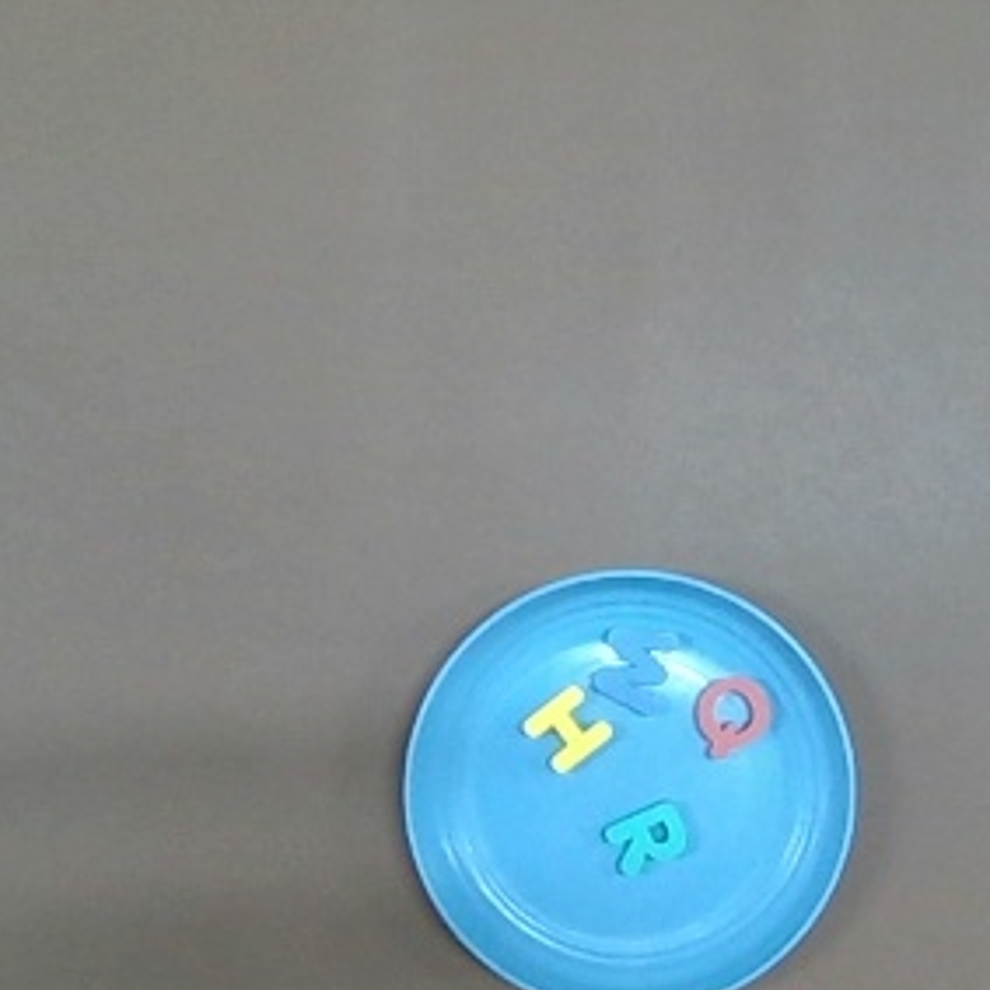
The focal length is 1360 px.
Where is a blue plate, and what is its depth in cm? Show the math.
Position in the image: (627, 760)
Edges: (404, 792), (855, 792)
Apparent size = 855 − 404 = 451 px
Actual size ≈ 19.8 cm
Distance from the camera = focal length × actual size / apparent size = 1360 × 19.8 / 451 = 59.7 cm
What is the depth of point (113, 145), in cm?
59.7
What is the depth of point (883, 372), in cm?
60.3
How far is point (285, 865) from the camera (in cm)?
62.1
